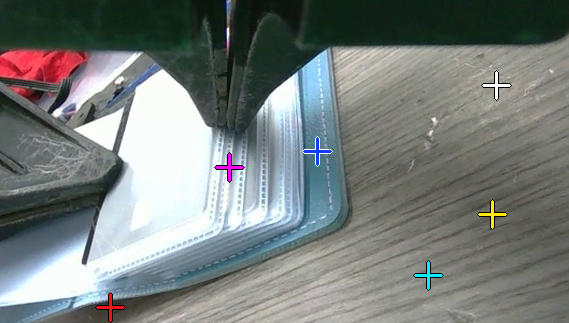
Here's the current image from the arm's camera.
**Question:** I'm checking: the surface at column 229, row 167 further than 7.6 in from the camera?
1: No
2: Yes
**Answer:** 1

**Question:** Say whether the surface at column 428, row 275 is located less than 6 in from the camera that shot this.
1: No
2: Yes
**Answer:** 2

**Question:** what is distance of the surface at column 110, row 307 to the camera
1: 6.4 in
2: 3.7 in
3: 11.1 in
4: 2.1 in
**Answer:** 1

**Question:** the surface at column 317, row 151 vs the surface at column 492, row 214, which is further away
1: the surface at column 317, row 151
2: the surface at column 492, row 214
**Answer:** 1

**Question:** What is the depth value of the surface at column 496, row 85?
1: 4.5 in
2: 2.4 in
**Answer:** 1

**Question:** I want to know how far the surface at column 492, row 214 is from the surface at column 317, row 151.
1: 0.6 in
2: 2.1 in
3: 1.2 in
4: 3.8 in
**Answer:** 2

